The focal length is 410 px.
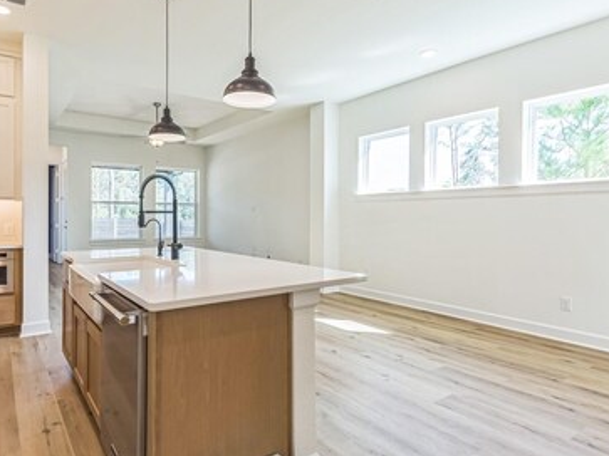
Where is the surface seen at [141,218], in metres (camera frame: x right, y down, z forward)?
(-1.02, -0.06, 2.44)

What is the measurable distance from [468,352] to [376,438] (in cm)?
179

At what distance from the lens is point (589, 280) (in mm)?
4069

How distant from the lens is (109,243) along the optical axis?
8.30 meters

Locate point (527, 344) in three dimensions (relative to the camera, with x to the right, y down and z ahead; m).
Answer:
(1.98, 1.06, 4.10)

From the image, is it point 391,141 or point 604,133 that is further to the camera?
point 391,141

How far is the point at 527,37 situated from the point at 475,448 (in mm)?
3802

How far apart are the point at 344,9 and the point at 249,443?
11.0ft

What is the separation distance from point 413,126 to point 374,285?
216cm

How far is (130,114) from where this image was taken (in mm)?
7540

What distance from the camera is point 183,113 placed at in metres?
7.49

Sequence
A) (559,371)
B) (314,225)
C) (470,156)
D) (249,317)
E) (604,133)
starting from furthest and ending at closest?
(314,225), (470,156), (604,133), (559,371), (249,317)

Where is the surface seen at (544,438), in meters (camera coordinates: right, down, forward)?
(1.25, 1.13, 2.43)

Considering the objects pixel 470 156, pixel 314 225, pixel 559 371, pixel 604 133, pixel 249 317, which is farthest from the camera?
pixel 314 225

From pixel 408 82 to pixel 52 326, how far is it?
507cm

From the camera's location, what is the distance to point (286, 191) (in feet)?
24.5

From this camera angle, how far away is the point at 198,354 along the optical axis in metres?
1.48

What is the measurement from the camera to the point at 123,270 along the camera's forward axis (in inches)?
82.0

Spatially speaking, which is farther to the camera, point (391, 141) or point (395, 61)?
point (391, 141)

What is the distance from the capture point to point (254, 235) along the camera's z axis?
8.20 meters

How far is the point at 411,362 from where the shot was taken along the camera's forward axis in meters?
3.48

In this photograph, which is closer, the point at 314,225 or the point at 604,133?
the point at 604,133

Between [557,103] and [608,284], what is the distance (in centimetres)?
173
